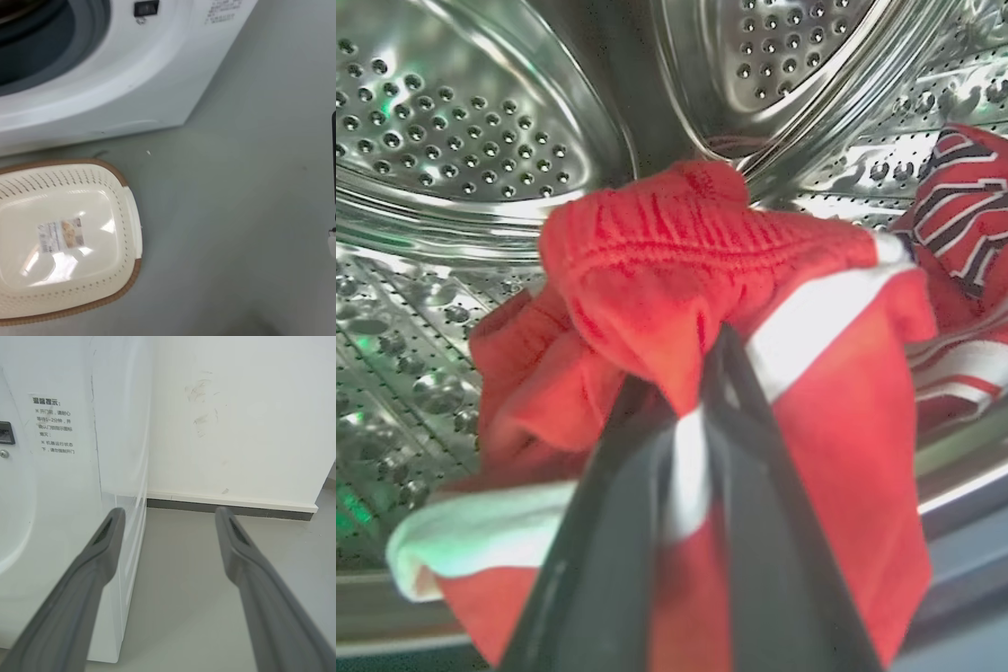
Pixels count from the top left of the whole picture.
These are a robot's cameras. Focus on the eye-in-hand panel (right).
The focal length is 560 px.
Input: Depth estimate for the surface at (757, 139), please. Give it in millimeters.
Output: 403 millimeters
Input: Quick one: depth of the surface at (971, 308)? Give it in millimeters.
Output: 235 millimeters
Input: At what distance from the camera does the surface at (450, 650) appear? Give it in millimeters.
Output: 163 millimeters
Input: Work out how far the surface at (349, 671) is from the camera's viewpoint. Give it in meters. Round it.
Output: 0.15 meters
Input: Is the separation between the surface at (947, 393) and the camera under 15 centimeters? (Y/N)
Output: N
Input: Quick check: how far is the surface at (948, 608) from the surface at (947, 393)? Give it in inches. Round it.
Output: 3 inches
